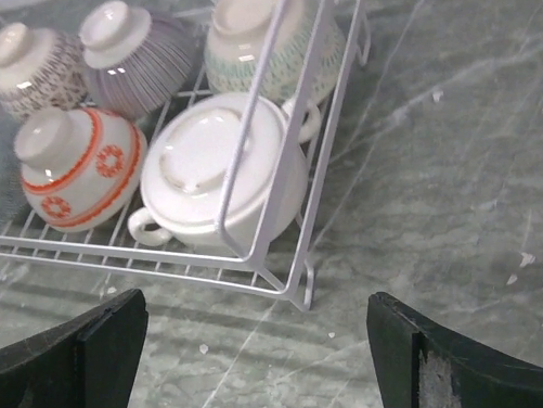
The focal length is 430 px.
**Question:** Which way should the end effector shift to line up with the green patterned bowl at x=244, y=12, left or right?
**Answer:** left

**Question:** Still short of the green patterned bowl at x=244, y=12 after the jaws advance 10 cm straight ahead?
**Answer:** yes

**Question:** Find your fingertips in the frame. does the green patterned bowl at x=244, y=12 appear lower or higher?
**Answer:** higher

